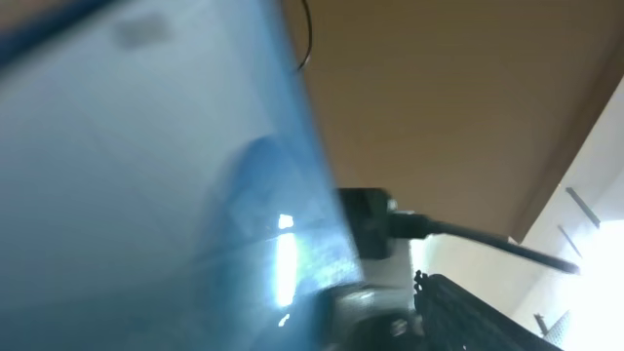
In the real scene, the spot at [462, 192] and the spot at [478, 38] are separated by 0.392 m, point to point.
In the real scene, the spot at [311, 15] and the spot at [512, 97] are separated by 0.491 m, point to point.
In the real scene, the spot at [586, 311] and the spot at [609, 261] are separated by 0.485 m, point to point.
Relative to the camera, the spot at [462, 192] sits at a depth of 0.859 m.
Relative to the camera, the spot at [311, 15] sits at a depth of 0.717 m.
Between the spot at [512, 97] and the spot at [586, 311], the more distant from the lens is the spot at [586, 311].
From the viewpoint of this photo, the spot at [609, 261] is 1.889 m away.
